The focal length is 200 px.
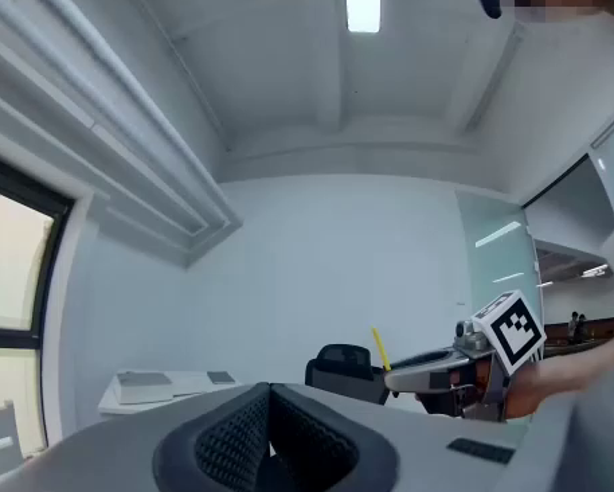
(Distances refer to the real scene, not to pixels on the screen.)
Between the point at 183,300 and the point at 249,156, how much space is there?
1.703 metres

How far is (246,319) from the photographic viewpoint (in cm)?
142.2

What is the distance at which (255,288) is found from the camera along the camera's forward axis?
1513 mm

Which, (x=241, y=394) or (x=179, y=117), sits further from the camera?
(x=179, y=117)

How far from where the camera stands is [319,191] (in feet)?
5.879

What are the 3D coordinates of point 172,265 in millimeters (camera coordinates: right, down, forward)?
(-1136, 134, 1486)

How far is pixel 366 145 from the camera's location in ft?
6.824

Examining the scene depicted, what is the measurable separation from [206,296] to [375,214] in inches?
61.03

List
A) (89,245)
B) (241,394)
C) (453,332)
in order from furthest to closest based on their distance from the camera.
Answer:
(453,332)
(89,245)
(241,394)

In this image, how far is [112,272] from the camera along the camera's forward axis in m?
0.898

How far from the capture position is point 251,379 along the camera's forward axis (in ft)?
4.064

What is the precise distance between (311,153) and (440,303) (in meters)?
1.788

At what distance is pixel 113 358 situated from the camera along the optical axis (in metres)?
0.781

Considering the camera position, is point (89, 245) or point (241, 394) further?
point (89, 245)

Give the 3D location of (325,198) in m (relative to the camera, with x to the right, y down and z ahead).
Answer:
(0.162, -0.405, 1.757)

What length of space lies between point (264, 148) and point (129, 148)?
5.195 ft

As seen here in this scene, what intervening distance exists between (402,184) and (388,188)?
13.3 cm

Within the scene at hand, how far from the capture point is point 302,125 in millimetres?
2308

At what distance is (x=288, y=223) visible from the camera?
5.584 feet

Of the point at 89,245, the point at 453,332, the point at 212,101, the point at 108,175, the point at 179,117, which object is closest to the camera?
the point at 89,245

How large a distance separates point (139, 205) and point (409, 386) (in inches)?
66.57

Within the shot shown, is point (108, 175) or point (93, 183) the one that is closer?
point (93, 183)

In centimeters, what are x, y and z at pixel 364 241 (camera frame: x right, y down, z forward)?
(44.0, -4.1, 157.2)
